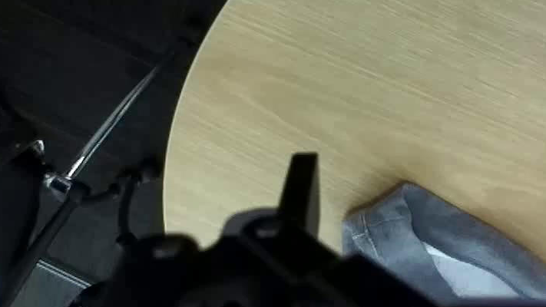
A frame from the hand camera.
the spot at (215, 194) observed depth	582 millimetres.
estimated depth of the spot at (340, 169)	520 millimetres.
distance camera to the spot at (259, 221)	119 millimetres.
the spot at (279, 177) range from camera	547 millimetres.
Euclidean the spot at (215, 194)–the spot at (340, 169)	136 millimetres.
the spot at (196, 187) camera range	586 millimetres.
